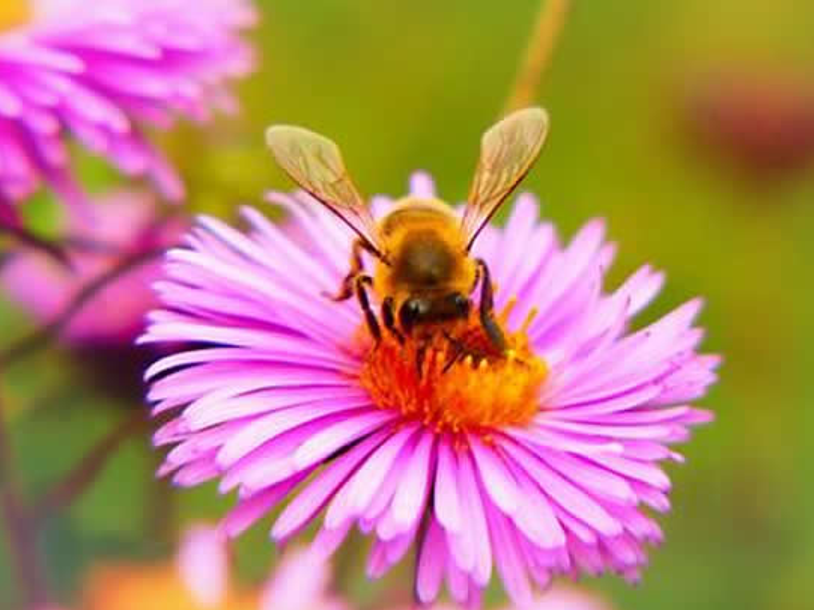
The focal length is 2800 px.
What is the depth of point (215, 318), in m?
0.172
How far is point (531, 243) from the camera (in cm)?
19.3
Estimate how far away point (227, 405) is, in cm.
16.5
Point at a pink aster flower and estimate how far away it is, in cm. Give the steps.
Pixel: (428, 428)
Endpoints: (143, 338), (685, 437)
Apparent size = √((685 - 143)² + (437 - 338)²) = 551 px
True size ≈ 3.4 cm
Depth = focal length · true size / apparent size = 2800 · 3.4 / 551 = 17.3 cm
